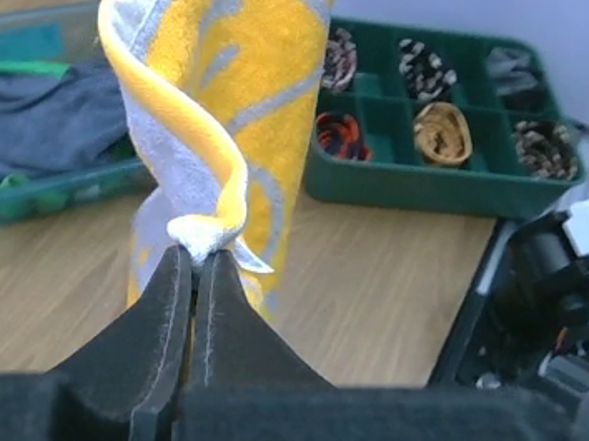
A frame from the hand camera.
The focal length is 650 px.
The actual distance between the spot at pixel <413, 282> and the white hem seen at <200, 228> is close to 58.8 centimetres.
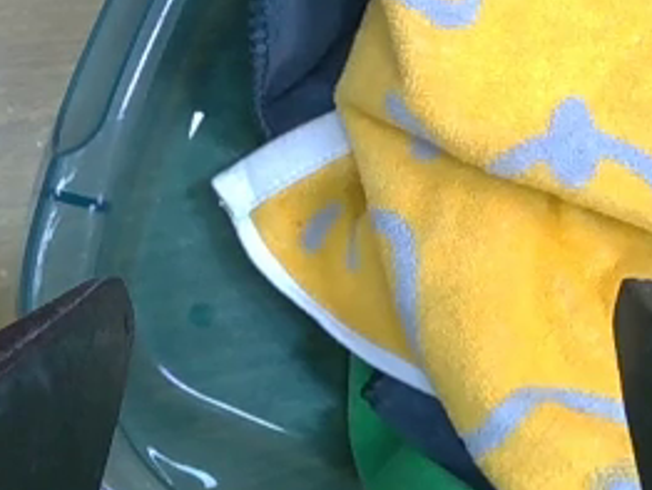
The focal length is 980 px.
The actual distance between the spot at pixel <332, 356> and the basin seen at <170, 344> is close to 5.7 centimetres.
